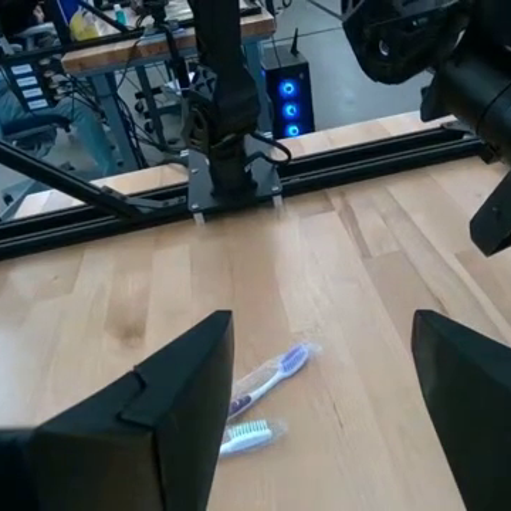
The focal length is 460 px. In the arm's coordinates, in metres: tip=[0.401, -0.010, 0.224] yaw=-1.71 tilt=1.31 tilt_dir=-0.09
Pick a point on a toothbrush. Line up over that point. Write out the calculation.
Toothbrush: pixel (293, 361)
Going straight down, the gripper lands: below the image
Offset right in the image ≈ -0.042 m
Offset up in the image ≈ 0.189 m
Image right, in the arm's axes = (cos(yaw), sin(yaw)) = (cos(-1.71), sin(-1.71)) = (-0.139, -0.990)
Image up, in the arm's axes = (-sin(yaw), cos(yaw)) = (0.990, -0.139)
Move = offset right * image right + offset up * image up = -0.042 * (-0.139, -0.990) + 0.189 * (0.990, -0.139) = (0.193, 0.015) m
New position = tip + move = (0.401, -0.010) + (0.193, 0.015) = (0.594, 0.005) m
Distance to move = sqrt(0.193^2 + 0.015^2) = 0.194 m
Lined up before moving (within 0.02 m)? 0.194 >= 0.02, so no
